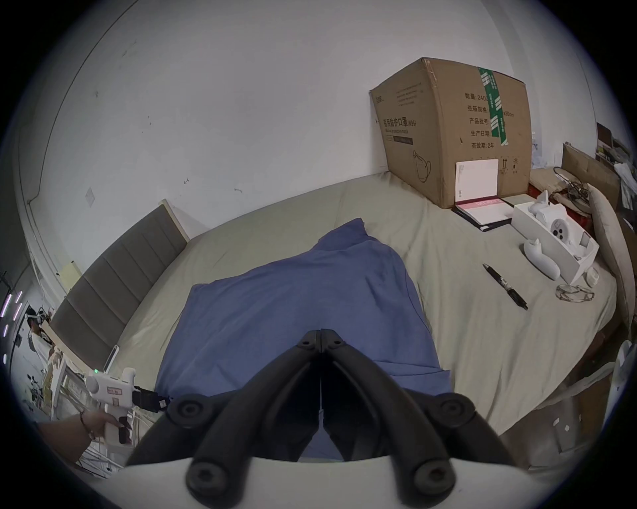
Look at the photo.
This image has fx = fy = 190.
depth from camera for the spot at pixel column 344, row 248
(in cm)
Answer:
52.0 centimetres
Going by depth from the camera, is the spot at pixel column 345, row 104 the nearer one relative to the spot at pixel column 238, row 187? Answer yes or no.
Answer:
Yes
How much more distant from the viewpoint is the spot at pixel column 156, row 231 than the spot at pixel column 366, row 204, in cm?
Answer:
22.6 centimetres
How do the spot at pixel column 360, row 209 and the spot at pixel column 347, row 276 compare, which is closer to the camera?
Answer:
The spot at pixel column 347, row 276
